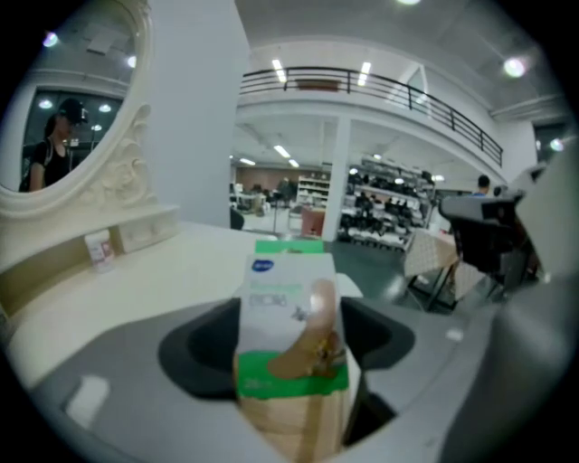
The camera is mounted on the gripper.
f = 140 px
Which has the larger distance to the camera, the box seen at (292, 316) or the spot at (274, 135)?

Probably the spot at (274, 135).

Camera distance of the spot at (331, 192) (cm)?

Estimated at 236.5 centimetres.

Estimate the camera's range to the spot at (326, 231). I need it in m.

2.599 metres or so.

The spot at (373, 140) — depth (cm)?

Roughly 262.0 centimetres from the viewpoint.

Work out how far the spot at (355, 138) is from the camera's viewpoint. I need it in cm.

It's about 274.8 centimetres away.

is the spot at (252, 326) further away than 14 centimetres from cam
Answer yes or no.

no

